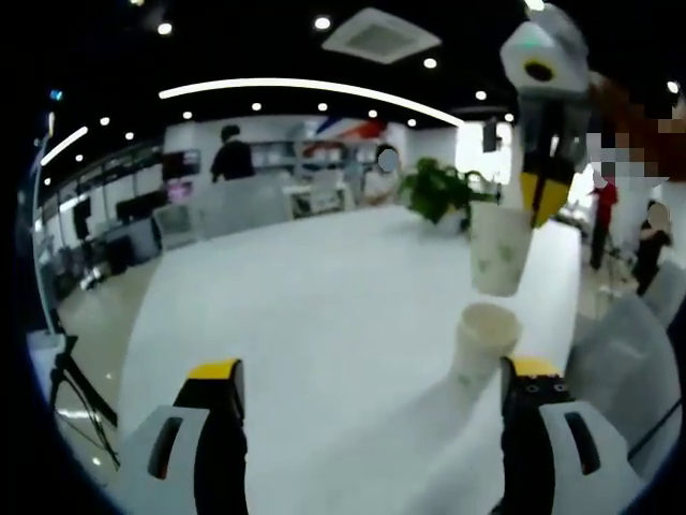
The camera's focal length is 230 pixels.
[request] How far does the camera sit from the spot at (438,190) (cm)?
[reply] Roughly 74.4 cm.
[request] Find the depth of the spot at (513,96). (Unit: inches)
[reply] Roughly 117.8 in.
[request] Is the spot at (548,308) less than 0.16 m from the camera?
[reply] No.
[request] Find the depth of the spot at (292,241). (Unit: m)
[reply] Roughly 0.812 m.
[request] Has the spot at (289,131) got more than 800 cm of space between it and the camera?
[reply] No.
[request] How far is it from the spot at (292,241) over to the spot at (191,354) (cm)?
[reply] Roughly 58.2 cm.
